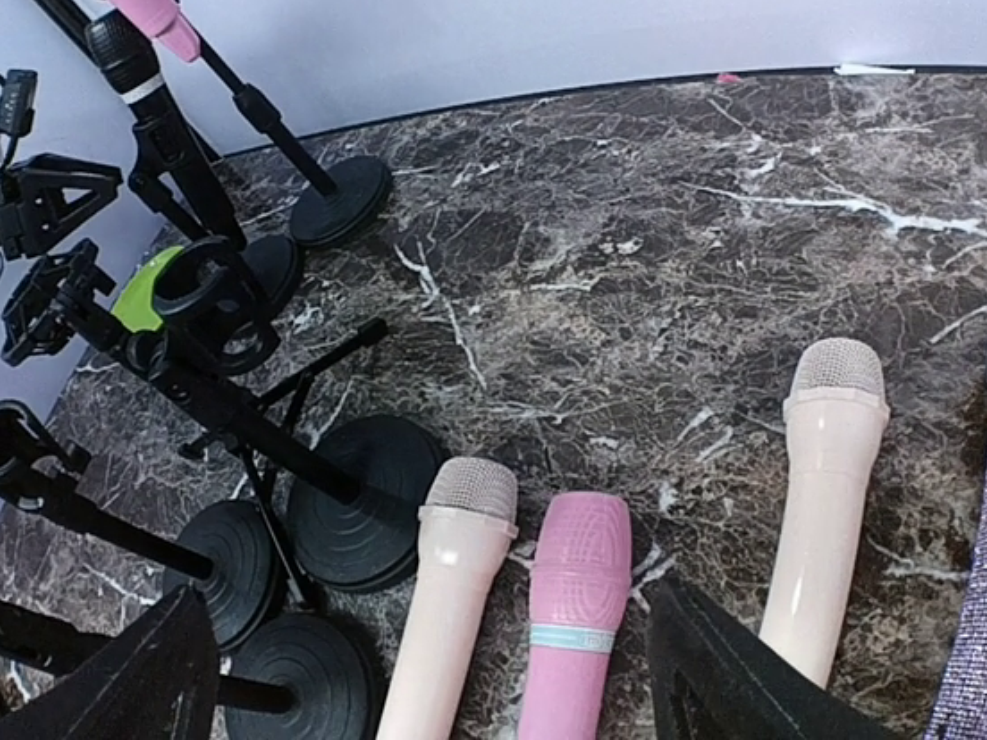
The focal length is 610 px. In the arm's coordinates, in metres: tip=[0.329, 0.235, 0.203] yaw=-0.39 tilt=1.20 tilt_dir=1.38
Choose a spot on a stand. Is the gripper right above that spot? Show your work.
Stand: at (362, 488)
Where the gripper would land: (640, 686)
Offset right in the image ≈ -0.137 m
Offset up in the image ≈ 0.124 m
Image right, in the arm's axes = (cos(yaw), sin(yaw)) = (cos(-0.39), sin(-0.39)) = (0.925, -0.380)
Image up, in the arm's axes = (-sin(yaw), cos(yaw)) = (0.380, 0.925)
Move = offset right × image right + offset up × image up = -0.137 × (0.925, -0.380) + 0.124 × (0.380, 0.925) = (-0.080, 0.167) m
New position = tip + move = (0.329, 0.235) + (-0.080, 0.167) = (0.249, 0.402) m
Distance to move = √((-0.080)² + 0.167²) = 0.185 m
Lined up (within 0.02 m)? 0.185 ≥ 0.02, so no
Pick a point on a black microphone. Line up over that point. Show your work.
Black microphone: at (122, 52)
Where the gripper would land: (640, 686)
Offset right in the image ≈ -0.225 m
Offset up in the image ≈ 0.371 m
Image right, in the arm's axes = (cos(yaw), sin(yaw)) = (cos(-0.39), sin(-0.39)) = (0.925, -0.380)
Image up, in the arm's axes = (-sin(yaw), cos(yaw)) = (0.380, 0.925)
Move = offset right × image right + offset up × image up = -0.225 × (0.925, -0.380) + 0.371 × (0.380, 0.925) = (-0.067, 0.429) m
New position = tip + move = (0.329, 0.235) + (-0.067, 0.429) = (0.262, 0.664) m
Distance to move = √((-0.067)² + 0.429²) = 0.434 m
Already lined up (within 0.02 m)? 0.434 ≥ 0.02, so no
